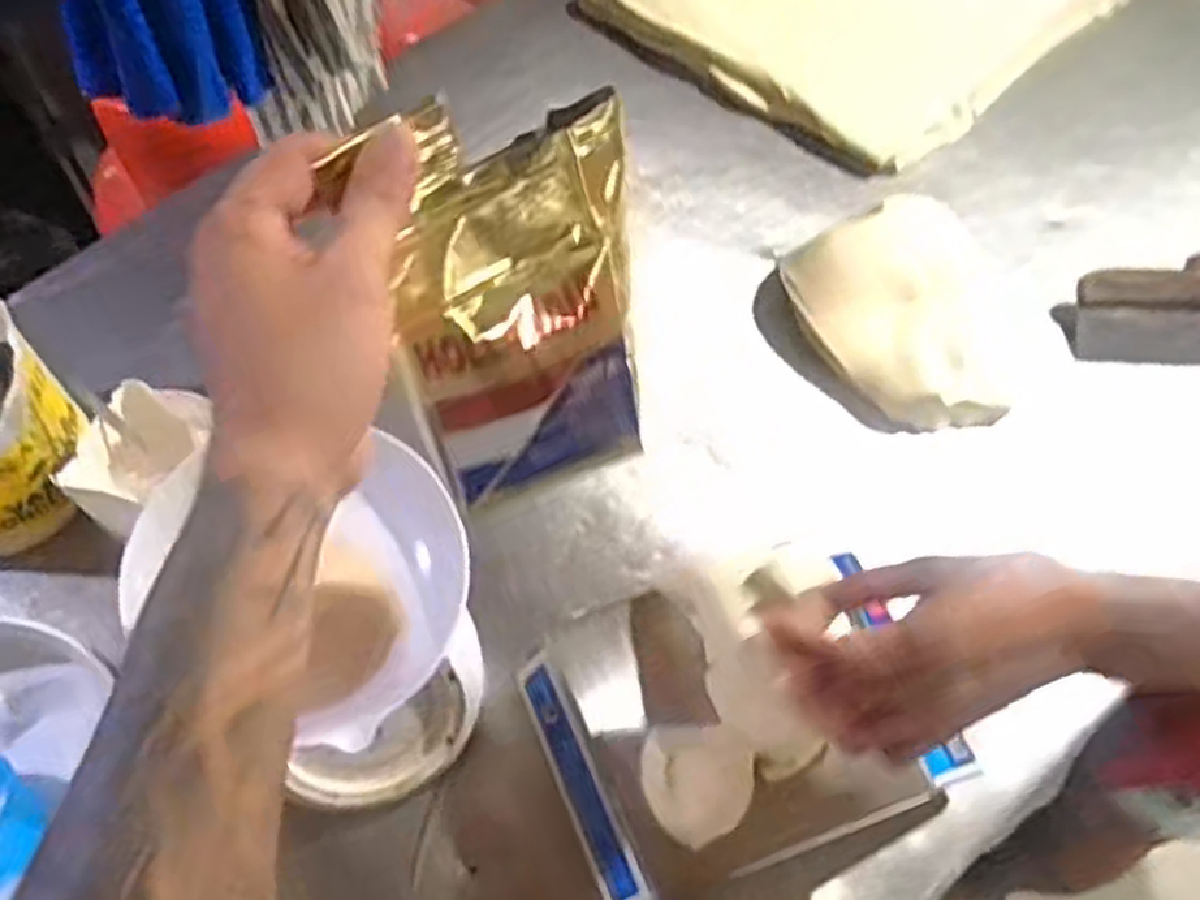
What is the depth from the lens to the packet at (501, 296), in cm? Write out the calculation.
Edges: (449, 115), (467, 502)
True size across the line of sight ≈ 15.4 cm
Size in the image = √((467 - 449)² + (502 - 115)²) = 387 px
Focal length ≈ 970 px
Distance = focal length × true size / size in the image = 970 × 15.4 / 387 = 38.6 cm
